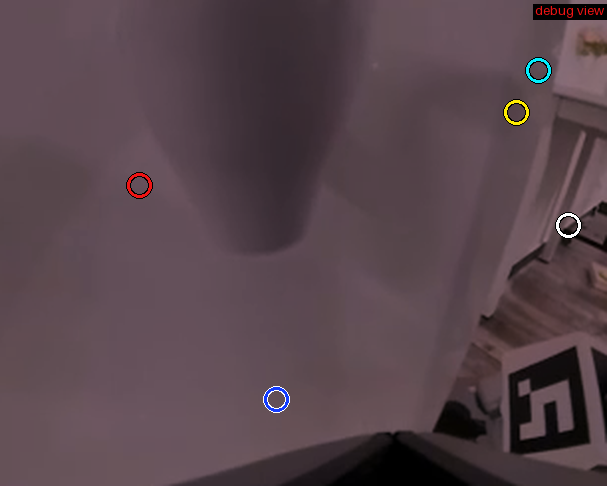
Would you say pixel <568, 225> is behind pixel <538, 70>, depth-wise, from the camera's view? Yes.
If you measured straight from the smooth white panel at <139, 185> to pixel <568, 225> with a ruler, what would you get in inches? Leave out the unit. 87.9
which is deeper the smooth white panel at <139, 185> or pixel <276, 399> pixel <276, 399>
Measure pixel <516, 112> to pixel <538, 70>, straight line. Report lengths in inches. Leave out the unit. 0.6
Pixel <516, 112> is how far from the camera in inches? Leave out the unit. 2.7
